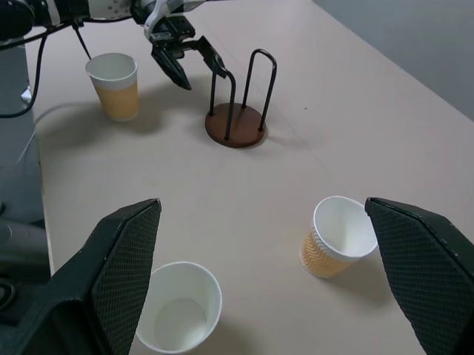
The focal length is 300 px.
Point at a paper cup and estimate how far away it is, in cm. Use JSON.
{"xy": [341, 238], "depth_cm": 33.4}
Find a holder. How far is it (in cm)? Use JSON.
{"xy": [241, 132], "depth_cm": 48.0}
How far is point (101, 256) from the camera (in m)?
0.06
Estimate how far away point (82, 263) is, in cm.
6.3
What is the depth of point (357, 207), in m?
0.32
